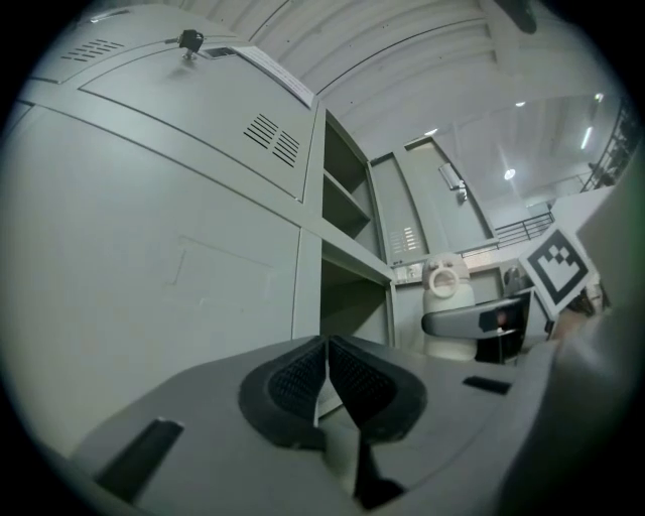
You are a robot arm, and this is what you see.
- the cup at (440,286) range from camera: 15 cm.
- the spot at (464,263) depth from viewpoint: 15 cm.
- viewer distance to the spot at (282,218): 13 cm.
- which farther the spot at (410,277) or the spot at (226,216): The spot at (410,277).
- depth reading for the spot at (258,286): 10 cm.
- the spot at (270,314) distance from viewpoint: 10 cm.
